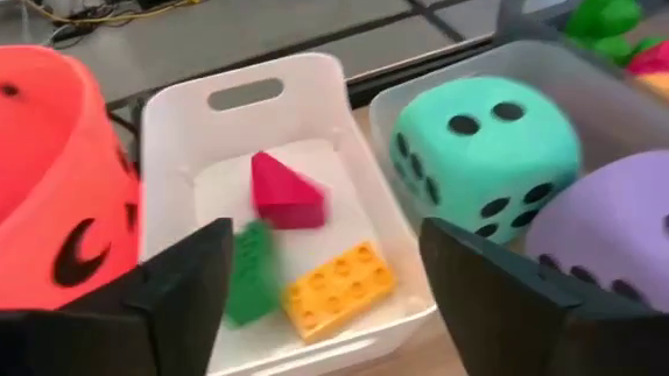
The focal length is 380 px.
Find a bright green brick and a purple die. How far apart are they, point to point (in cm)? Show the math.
Bright green brick: pixel (253, 302), depth ≈ 21.7 cm
Purple die: pixel (597, 235), depth ≈ 16.6 cm
Difference across the image ≈ 16.6 cm
Depth difference = 21.7 - 16.6 = 5.1 cm
Straight-line distance = sqrt(difference across the image^2 + depth difference^2) = sqrt(16.6^2 + 5.1^2) = 17.4 cm
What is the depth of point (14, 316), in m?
0.035
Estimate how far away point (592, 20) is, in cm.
31.5
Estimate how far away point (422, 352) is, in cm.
21.5
